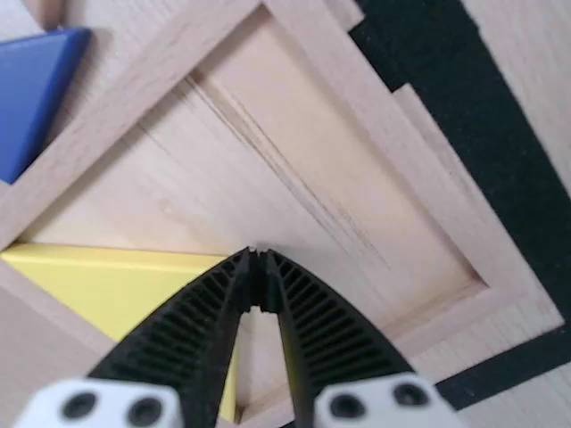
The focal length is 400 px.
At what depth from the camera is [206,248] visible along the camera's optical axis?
0.415 feet

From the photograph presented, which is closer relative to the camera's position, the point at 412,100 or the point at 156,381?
the point at 156,381

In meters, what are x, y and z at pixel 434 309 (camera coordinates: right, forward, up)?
(0.051, 0.134, -0.033)

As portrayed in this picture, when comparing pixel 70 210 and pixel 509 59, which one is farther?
pixel 70 210

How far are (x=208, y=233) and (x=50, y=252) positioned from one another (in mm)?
49

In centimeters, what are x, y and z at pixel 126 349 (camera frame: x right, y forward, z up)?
(-3.4, 8.9, -3.1)

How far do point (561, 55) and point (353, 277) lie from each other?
0.081m

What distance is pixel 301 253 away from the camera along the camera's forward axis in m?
0.126

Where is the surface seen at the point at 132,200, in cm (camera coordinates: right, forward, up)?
(-4.3, 11.9, 0.3)

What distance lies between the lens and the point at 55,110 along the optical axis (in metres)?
0.108

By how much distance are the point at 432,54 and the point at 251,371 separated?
0.119 meters

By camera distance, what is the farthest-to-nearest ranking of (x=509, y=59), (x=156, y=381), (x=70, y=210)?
(x=70, y=210) → (x=509, y=59) → (x=156, y=381)

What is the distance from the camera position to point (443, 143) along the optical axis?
0.110 meters

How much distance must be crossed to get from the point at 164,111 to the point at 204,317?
5.4cm

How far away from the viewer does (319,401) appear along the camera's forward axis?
73 millimetres

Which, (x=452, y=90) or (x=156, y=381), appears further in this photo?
(x=452, y=90)

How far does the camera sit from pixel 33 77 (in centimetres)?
9.8

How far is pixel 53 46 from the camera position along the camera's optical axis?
9.5 centimetres

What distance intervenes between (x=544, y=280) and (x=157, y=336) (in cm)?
11.8

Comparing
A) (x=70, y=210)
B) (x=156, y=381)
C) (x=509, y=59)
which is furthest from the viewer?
(x=70, y=210)

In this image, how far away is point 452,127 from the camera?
0.356ft

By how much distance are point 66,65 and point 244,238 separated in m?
0.065

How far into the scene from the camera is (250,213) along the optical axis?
120 millimetres
